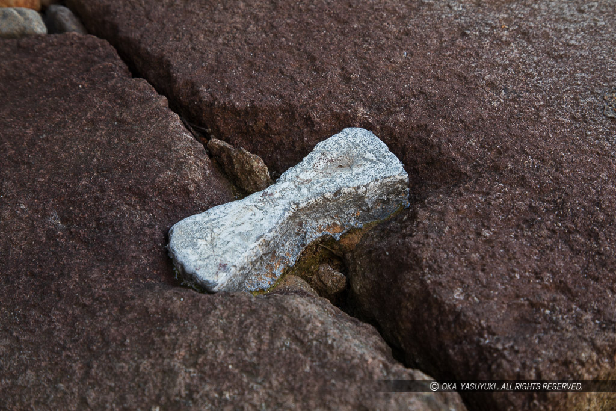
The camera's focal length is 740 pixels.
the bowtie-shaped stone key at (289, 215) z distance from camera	21.0 inches
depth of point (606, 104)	23.3 inches
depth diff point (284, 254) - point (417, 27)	-4.3 inches
